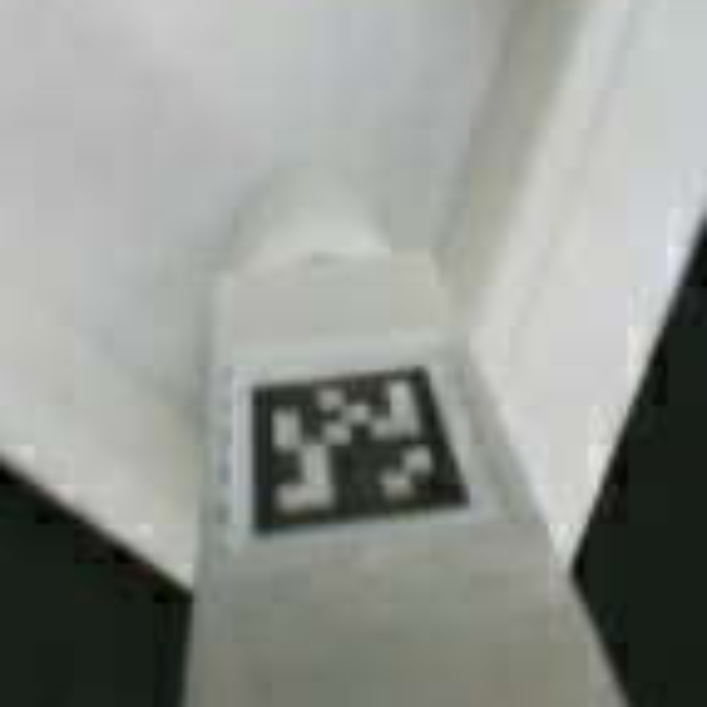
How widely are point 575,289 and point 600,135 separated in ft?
0.04

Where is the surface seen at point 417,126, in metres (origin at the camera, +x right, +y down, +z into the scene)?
(0.012, -0.023, 0.144)

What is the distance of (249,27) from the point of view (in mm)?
136

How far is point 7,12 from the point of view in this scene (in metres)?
0.13

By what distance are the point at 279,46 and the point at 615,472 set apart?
8.4cm

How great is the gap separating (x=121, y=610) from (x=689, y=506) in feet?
0.39

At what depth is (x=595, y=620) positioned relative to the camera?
16.9 centimetres

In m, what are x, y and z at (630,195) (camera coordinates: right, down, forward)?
(0.043, -0.014, 0.124)

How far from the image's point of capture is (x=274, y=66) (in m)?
0.14

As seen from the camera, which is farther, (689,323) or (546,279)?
(689,323)

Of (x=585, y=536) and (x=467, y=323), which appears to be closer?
(x=467, y=323)

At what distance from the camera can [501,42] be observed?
143 mm

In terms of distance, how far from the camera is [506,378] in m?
0.13

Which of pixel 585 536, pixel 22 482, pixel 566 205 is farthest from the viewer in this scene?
pixel 585 536

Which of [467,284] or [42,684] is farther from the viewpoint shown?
[42,684]

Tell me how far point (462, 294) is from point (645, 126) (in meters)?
0.03

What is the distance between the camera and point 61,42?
0.13m

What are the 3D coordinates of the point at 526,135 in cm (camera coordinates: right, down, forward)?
(2.7, -1.9, 12.4)

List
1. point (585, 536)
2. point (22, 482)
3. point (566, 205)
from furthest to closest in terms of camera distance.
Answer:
point (585, 536), point (22, 482), point (566, 205)

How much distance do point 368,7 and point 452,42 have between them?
0.02 meters

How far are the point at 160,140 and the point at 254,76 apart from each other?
1.8cm

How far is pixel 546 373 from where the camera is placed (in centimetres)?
12.6

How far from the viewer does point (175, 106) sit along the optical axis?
0.14m
